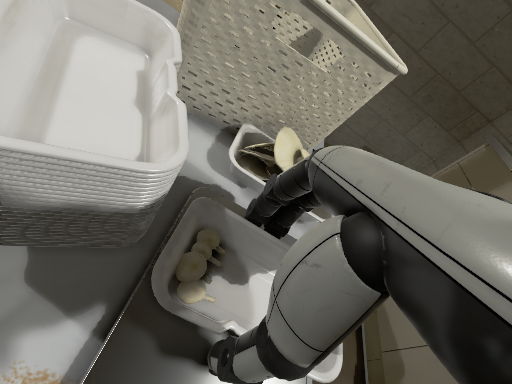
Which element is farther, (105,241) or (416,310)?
(105,241)

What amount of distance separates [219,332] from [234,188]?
0.621ft

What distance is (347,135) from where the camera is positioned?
2.265 metres

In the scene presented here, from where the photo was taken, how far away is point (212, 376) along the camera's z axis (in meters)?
0.192

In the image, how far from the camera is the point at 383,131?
7.120 feet

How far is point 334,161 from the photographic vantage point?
13.8cm

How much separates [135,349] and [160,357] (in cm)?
1.8

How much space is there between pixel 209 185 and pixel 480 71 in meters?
2.279

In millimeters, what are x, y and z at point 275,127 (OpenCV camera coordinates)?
(29, -97, 389)

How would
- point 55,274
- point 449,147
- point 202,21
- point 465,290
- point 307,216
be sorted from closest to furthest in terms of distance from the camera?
point 465,290
point 55,274
point 202,21
point 307,216
point 449,147

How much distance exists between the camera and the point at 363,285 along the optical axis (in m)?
0.094

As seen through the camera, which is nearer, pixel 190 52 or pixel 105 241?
pixel 105 241

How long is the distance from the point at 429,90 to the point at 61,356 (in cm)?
237.7

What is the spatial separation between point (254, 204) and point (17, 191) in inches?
6.59

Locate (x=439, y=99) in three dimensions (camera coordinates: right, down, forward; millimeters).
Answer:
(1365, -688, 1914)

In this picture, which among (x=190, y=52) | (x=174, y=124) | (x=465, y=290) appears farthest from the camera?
(x=190, y=52)

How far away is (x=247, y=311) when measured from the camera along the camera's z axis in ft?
0.757

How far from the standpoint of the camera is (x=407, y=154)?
7.422 ft

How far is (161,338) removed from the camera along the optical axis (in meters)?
0.188

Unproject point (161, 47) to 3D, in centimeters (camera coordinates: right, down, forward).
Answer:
(-8.1, -12.4, 22.1)

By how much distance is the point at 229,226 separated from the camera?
24.5cm

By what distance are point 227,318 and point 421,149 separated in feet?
8.204

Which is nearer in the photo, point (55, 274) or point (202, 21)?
point (55, 274)
